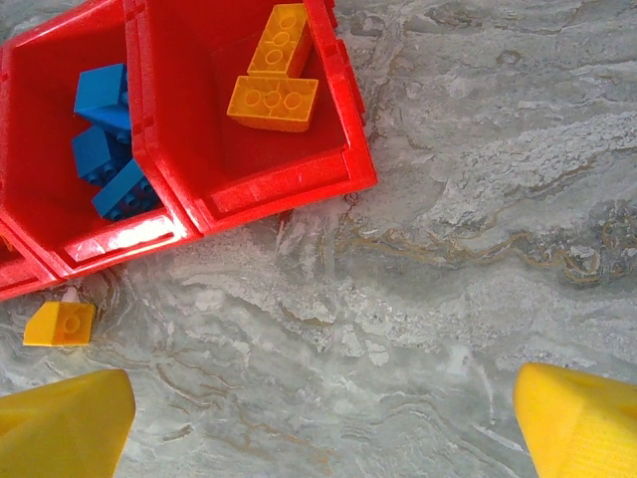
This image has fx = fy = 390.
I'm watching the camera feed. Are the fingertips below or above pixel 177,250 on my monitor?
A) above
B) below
B

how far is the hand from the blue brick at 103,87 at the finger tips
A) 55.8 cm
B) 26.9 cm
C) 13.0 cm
B

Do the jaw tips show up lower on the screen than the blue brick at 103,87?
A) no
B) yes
B

